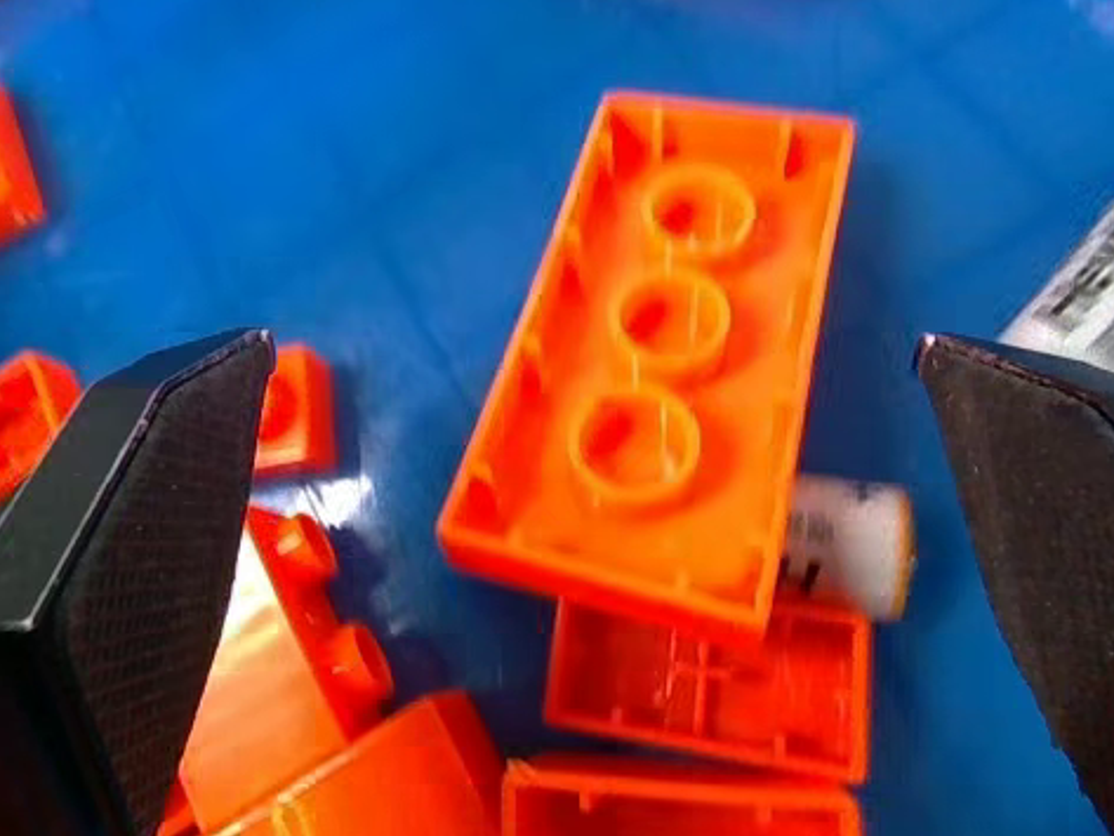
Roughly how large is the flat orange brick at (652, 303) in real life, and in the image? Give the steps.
True span ~ 6.3 cm
Edges: (596, 609), (690, 100)
Span in the image = sqrt((690 - 596)**2 + (609 - 100)**2) = 518 px
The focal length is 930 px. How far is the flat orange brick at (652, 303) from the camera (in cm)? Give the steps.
Distance = focal length * true span / span in the image = 930 * 6.3 / 518 = 11.3 cm
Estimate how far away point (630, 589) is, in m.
0.10
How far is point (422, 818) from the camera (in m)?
0.09
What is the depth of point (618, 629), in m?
0.11
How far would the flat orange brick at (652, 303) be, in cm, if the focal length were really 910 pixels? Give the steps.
Distance = focal length * true span / span in the image = 910 * 6.3 / 518 = 11.1 cm
